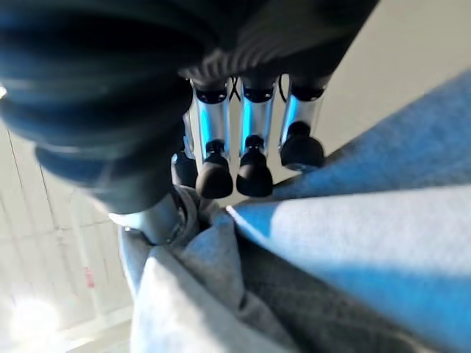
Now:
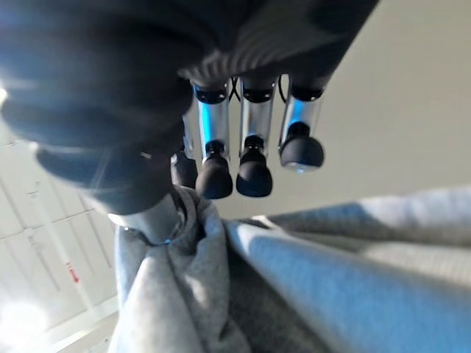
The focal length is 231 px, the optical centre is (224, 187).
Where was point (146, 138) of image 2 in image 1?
on the gripper
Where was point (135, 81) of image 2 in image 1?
on the gripper
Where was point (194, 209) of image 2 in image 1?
on the gripper
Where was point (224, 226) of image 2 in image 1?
on the gripper
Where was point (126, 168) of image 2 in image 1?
on the gripper
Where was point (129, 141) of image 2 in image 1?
on the gripper
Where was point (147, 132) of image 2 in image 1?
on the gripper
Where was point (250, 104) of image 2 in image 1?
on the gripper
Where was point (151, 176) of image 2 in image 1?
on the gripper
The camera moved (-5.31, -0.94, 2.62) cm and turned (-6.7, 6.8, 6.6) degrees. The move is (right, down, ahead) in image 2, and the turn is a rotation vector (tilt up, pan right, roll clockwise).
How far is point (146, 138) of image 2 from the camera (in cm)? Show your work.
In image 1: it moves with the camera, so can't triangulate
Depth by eye ≈ 6.9 cm
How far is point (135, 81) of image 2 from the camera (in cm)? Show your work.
In image 1: it moves with the camera, so can't triangulate
Depth by eye ≈ 5.4 cm
